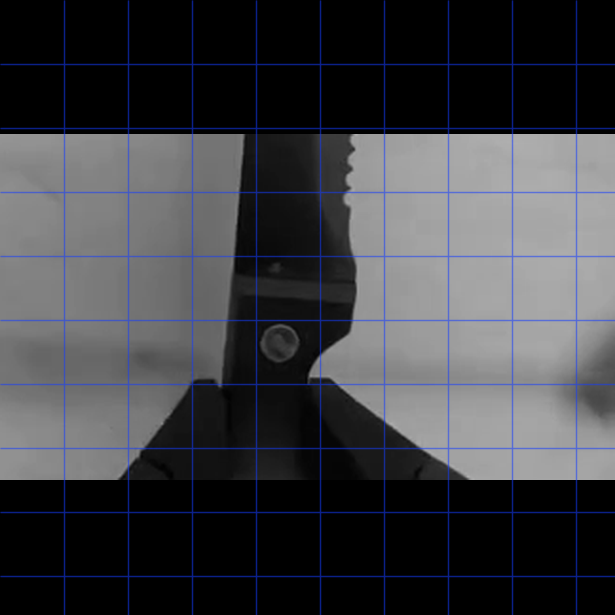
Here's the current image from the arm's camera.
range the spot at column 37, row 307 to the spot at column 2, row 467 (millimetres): 34
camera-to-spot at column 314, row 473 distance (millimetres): 94
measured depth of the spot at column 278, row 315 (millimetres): 98
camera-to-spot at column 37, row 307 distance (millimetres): 114
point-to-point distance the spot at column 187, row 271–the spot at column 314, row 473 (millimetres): 50
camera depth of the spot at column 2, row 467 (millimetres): 117
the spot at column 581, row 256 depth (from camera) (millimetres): 152
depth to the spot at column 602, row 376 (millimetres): 161
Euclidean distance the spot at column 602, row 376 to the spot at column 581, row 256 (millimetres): 31
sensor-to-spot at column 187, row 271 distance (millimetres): 122
